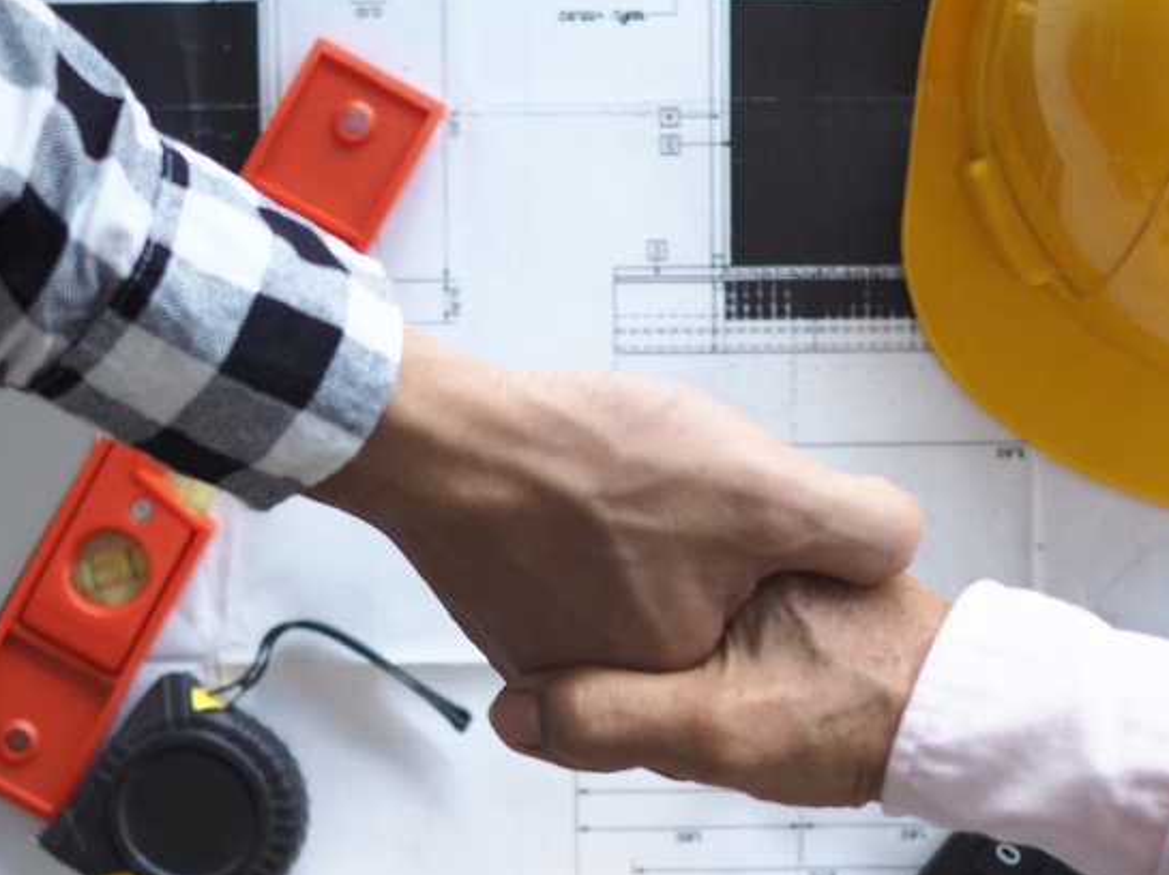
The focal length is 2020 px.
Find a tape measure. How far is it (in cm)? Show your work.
Position in the image: (198, 796)
Endpoints: (84, 873), (389, 663)
Size in the image = sqrt((389 - 84)^2 + (873 - 663)^2) = 370 px
Physical size: about 10.0 cm
Depth = focal length * physical size / size in the image = 2020 * 10.0 / 370 = 54.6 cm
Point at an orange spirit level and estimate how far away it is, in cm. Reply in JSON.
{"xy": [74, 629], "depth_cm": 54.5}
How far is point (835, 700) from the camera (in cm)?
47.5
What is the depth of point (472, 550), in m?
0.478
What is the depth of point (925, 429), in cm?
56.9
